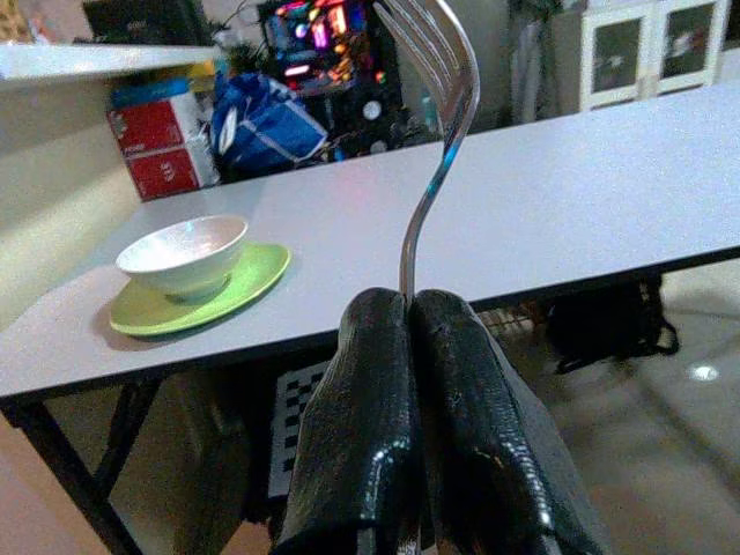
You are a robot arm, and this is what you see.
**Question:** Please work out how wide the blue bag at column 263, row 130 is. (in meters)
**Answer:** Just about 0.240 meters.

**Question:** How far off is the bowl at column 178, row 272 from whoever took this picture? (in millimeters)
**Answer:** Estimated at 473 millimeters.

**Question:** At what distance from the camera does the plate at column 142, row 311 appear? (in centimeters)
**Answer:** Looks like 52.0 centimeters.

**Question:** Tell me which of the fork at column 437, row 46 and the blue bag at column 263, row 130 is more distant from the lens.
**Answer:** The blue bag, it's more distant.

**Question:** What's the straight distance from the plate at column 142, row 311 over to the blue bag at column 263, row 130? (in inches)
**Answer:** roughly 26.7 inches

